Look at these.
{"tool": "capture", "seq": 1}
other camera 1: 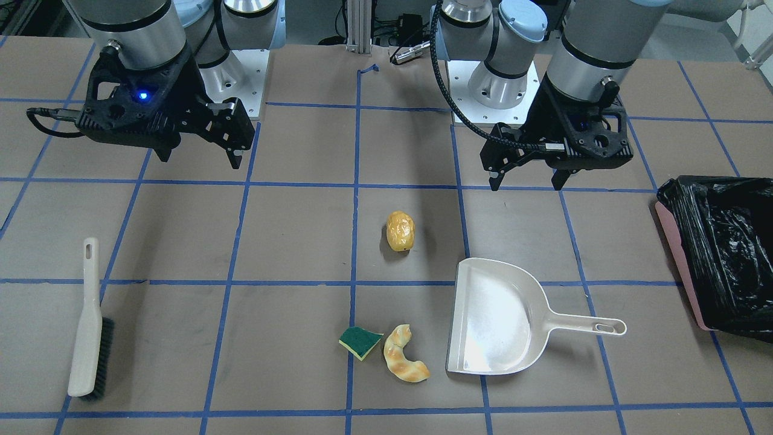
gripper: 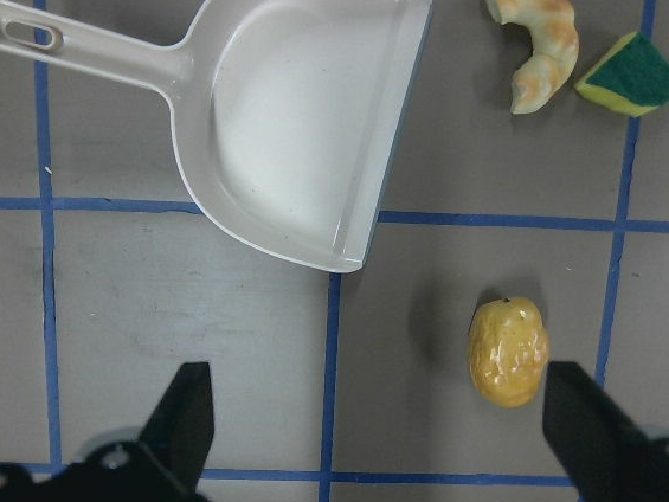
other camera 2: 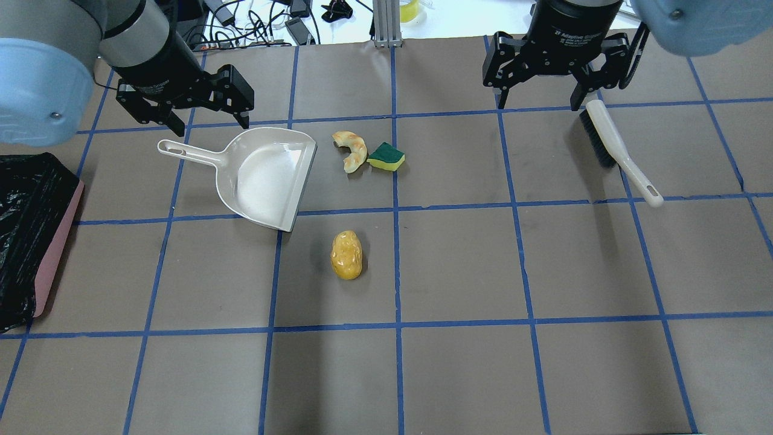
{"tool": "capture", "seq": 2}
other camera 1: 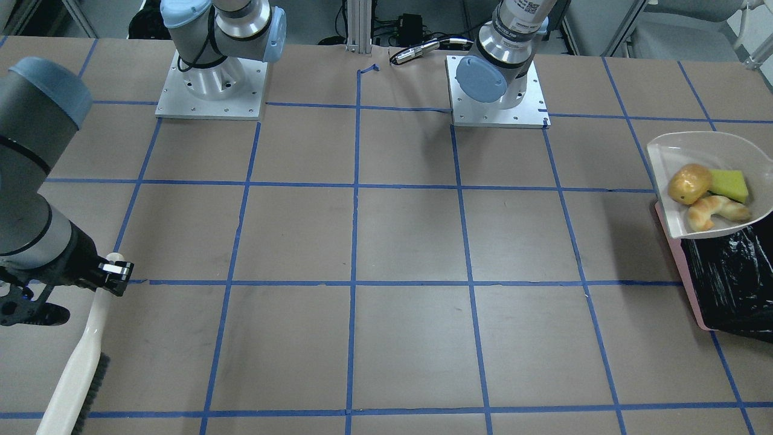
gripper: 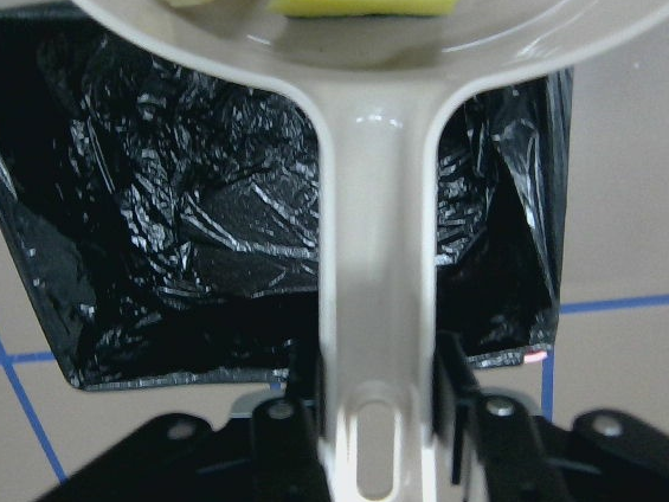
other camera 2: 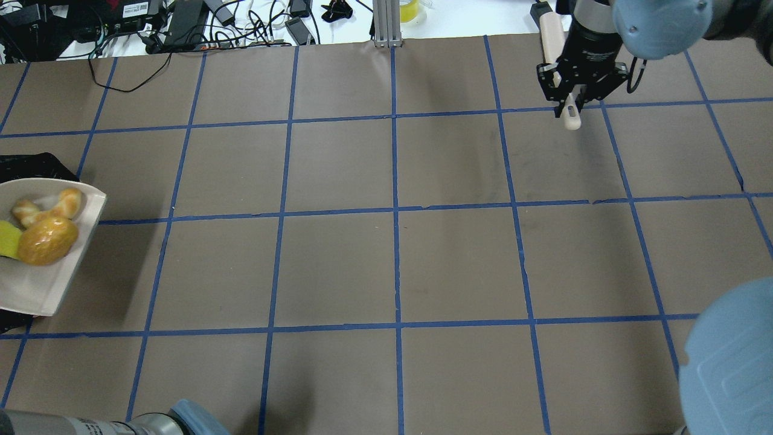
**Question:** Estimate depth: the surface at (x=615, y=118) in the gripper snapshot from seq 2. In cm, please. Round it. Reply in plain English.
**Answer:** Depth: 38cm.

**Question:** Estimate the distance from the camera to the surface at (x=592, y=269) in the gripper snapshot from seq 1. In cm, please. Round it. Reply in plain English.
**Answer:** Approximately 47cm.

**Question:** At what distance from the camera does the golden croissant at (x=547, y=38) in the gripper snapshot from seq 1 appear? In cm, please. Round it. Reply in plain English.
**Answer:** Close to 42cm.

